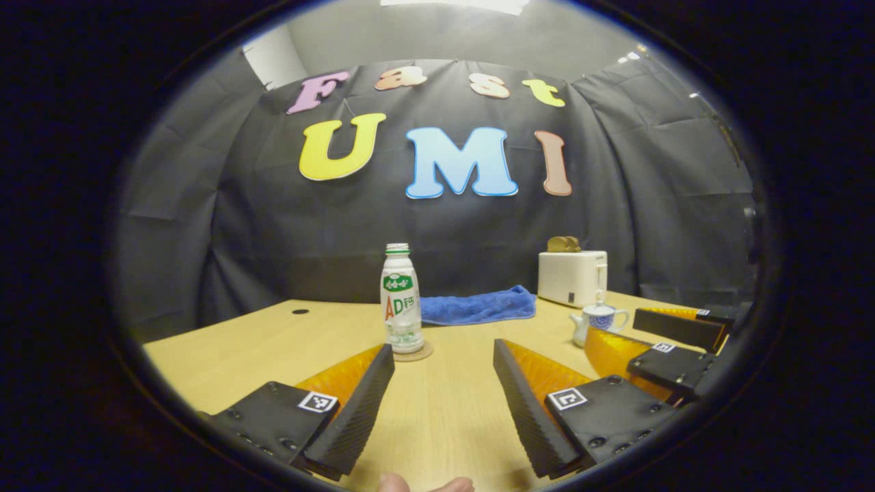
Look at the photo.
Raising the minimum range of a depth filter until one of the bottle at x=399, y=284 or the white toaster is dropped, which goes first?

the bottle

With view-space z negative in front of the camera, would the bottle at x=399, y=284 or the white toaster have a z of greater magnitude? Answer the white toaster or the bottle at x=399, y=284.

the white toaster

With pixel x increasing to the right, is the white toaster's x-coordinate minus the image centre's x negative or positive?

positive

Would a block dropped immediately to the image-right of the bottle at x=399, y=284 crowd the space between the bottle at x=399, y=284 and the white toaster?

yes

